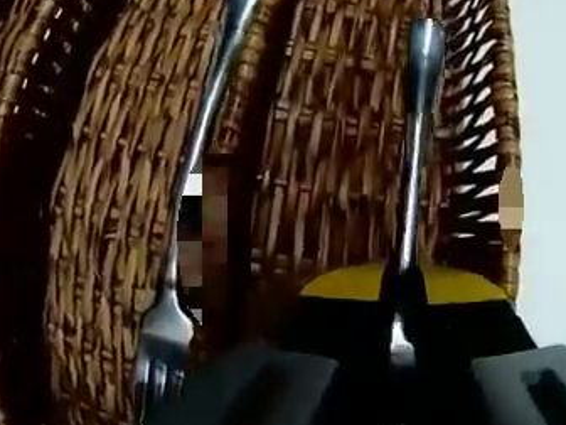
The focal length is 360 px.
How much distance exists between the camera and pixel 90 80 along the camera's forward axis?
5.23 inches

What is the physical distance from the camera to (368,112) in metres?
0.135

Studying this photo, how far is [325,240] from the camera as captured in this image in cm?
13.1

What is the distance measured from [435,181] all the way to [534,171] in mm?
59

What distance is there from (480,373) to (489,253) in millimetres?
53

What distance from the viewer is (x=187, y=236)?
129mm

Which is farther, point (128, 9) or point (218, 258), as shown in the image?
point (128, 9)

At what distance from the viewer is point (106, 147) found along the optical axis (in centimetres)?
13.2

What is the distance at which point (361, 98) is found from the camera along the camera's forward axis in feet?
0.444

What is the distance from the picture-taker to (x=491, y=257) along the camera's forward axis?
9.7cm

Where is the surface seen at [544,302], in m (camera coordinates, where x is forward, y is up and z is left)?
(0.135, -0.052, -0.117)

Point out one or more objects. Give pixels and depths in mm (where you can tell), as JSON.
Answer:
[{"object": "silver utensil", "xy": [420, 115]}, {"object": "fork", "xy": [165, 321], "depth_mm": 124}]

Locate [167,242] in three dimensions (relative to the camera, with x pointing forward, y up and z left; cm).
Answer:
(12.9, -1.3, 4.3)

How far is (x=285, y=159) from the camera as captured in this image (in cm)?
13.3

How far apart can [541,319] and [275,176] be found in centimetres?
13.9

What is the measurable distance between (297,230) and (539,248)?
11.3 centimetres

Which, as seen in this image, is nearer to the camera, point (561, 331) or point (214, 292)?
point (214, 292)

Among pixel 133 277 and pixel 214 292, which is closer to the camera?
pixel 214 292
